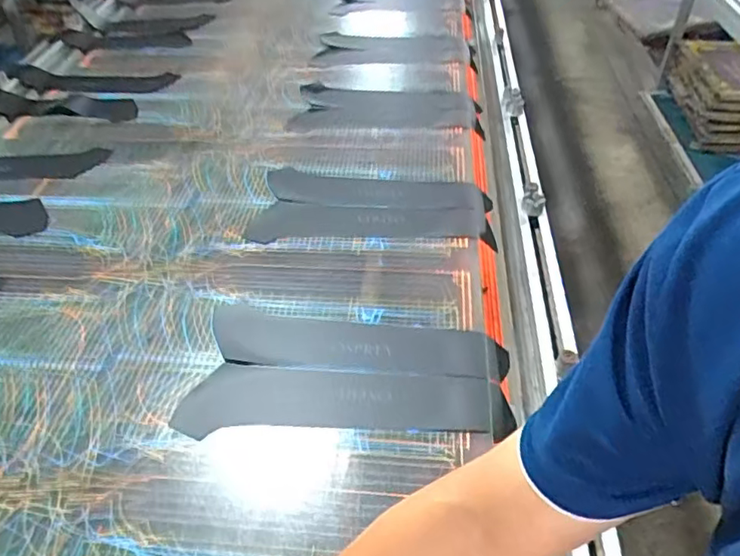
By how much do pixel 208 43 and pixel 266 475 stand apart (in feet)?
6.14

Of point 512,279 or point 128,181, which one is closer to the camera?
point 512,279

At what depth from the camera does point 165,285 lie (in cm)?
100.3

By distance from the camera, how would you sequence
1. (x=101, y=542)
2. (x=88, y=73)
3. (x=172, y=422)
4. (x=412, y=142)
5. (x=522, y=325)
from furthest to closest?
(x=88, y=73), (x=412, y=142), (x=522, y=325), (x=172, y=422), (x=101, y=542)

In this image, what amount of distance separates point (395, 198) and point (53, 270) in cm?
63.9

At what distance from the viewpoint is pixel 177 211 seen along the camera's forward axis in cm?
117.6

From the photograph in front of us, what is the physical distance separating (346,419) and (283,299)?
248 millimetres

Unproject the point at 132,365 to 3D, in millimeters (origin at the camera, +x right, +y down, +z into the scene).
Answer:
(-355, 130, 871)

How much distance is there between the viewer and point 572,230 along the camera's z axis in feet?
6.96

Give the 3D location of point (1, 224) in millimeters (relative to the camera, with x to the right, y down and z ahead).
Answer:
(-757, -109, 1196)

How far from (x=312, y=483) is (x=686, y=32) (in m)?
2.44

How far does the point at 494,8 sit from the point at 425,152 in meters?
0.47

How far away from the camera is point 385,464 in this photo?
0.73m

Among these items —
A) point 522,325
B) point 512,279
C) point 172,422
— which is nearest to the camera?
point 172,422

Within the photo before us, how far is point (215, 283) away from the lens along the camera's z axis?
1000mm

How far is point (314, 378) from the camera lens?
823mm

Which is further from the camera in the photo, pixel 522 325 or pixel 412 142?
pixel 412 142

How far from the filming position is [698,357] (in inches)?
9.71

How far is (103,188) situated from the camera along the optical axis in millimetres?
1364

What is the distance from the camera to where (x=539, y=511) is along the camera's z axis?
1.136ft

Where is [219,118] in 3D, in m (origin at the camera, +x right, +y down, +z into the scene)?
(-0.382, -0.405, 1.480)

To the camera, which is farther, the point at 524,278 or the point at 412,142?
the point at 412,142

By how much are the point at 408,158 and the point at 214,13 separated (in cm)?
167.6
